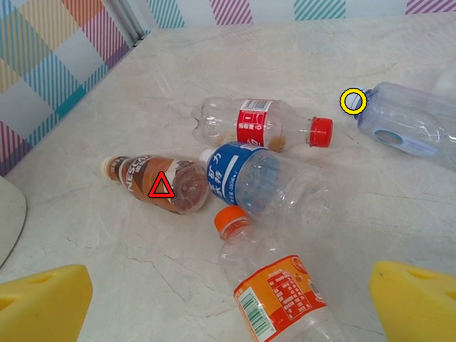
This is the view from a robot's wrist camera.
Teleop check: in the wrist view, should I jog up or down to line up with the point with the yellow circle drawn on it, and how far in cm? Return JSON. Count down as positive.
{"down_cm": -1.0}

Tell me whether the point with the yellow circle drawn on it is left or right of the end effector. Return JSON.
{"answer": "right"}

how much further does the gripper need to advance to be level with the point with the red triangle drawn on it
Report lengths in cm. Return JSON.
{"answer_cm": 17.2}

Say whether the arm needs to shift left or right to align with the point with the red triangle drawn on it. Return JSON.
{"answer": "left"}

